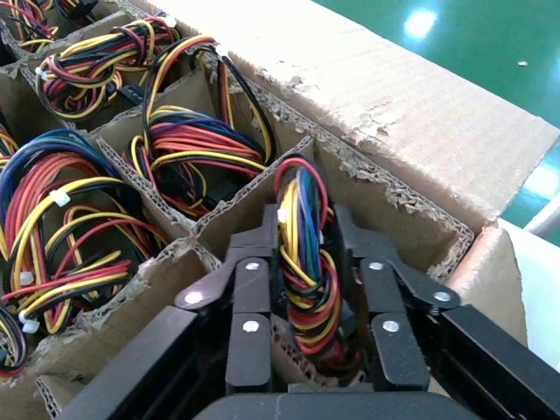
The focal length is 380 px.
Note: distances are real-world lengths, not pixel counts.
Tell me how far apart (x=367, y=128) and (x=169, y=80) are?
0.14 meters

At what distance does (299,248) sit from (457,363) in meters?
0.06

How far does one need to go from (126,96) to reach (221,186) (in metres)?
0.08

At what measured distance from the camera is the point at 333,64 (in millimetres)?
229

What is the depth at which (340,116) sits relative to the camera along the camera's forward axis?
19.1 cm

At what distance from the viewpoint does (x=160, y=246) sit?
197 mm

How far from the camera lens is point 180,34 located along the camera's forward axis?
24.7 cm

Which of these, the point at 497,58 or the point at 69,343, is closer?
the point at 69,343

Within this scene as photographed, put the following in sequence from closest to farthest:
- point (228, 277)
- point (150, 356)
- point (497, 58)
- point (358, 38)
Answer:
point (150, 356), point (228, 277), point (358, 38), point (497, 58)

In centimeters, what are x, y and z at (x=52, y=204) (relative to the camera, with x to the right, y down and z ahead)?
(-9.3, -0.2, 15.6)

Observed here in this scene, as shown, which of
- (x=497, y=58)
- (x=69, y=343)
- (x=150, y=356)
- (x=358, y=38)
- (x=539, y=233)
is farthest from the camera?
(x=497, y=58)

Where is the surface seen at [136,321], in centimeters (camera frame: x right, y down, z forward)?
(-6.3, 4.9, 16.8)

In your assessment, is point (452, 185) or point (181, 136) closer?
point (452, 185)

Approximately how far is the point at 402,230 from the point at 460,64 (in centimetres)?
160.7

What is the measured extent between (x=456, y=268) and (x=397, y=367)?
0.09 meters

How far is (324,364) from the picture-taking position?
129 mm

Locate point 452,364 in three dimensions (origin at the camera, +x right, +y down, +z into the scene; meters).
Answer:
(0.041, 0.036, 0.088)

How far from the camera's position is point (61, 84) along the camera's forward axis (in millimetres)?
194

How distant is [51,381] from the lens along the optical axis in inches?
5.67

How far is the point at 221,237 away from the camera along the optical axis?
0.18 metres

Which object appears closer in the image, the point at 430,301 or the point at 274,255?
the point at 430,301

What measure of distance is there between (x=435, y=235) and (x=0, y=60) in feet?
1.04

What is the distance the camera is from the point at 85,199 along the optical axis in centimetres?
18.7
